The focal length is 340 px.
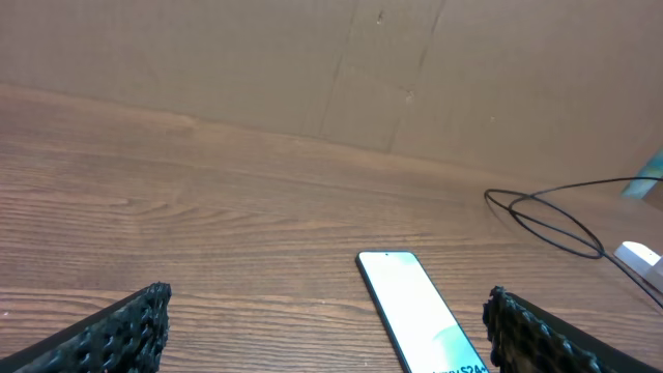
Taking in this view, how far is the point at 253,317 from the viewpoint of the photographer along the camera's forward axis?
27.8 centimetres

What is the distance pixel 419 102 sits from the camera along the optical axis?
63.3 cm

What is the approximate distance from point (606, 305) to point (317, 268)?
0.382 m

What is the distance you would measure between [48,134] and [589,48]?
35.56 inches

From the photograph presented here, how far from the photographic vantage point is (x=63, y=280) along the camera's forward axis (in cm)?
26.0

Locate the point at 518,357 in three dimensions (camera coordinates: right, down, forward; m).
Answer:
(0.047, 0.044, 0.085)

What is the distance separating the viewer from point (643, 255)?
524mm

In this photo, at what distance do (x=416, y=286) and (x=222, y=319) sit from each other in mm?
194

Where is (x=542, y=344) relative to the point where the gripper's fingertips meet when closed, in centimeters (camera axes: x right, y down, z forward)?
(4.9, 0.2, -2.0)

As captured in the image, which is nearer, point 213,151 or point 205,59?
point 213,151

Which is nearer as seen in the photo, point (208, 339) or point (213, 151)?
point (208, 339)

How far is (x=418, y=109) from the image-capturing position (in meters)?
0.642

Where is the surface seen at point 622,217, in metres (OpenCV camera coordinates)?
(0.628, 0.065, 0.721)

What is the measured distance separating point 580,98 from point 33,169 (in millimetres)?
924

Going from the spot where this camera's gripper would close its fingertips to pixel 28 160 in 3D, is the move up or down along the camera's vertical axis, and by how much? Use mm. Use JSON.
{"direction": "up", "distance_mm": 64}

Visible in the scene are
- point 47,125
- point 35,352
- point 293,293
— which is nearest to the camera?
point 35,352

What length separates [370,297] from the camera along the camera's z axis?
1.084 ft

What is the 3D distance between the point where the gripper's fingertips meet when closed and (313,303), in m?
0.224

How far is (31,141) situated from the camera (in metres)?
0.395

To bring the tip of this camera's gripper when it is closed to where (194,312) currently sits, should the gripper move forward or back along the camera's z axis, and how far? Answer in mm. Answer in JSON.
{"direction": "forward", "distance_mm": 172}

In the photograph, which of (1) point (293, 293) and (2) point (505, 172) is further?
(2) point (505, 172)

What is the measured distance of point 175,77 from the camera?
1.740ft

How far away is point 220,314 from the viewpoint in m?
0.272

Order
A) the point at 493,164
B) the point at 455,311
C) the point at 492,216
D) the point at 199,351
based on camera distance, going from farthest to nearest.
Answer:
the point at 493,164 > the point at 492,216 > the point at 455,311 > the point at 199,351

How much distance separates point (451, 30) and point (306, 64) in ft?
0.841

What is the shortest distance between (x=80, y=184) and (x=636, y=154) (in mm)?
1121

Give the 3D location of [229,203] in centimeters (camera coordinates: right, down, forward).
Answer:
(-12.1, 1.9, 39.8)
